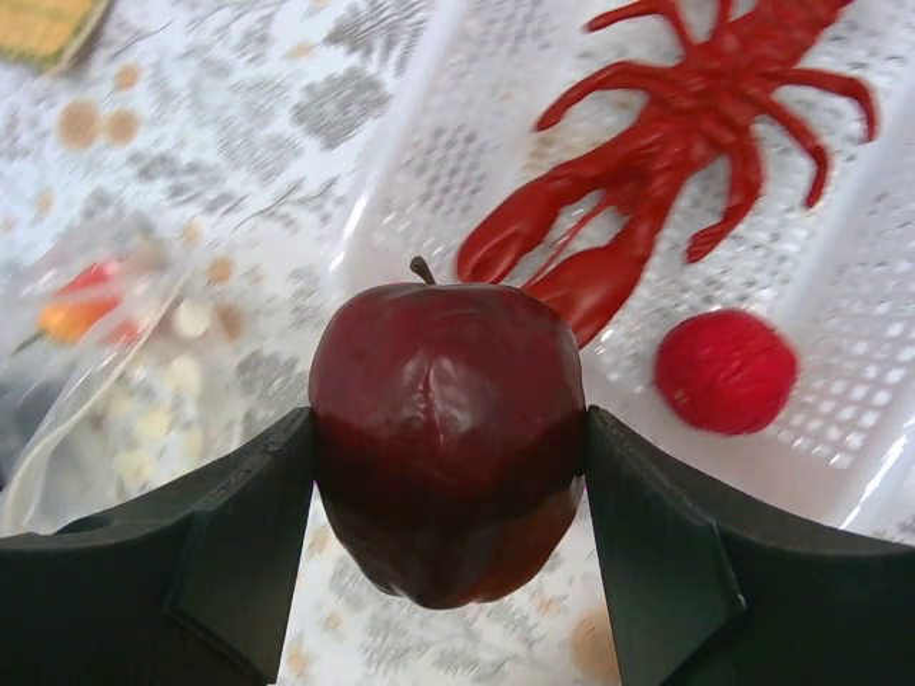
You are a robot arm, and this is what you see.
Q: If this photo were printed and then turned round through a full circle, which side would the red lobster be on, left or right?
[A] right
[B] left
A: [A]
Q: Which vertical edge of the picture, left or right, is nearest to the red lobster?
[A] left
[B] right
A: [B]
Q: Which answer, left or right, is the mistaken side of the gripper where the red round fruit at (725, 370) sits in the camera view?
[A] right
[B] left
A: [B]
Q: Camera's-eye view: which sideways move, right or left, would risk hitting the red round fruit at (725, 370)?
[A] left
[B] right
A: [B]
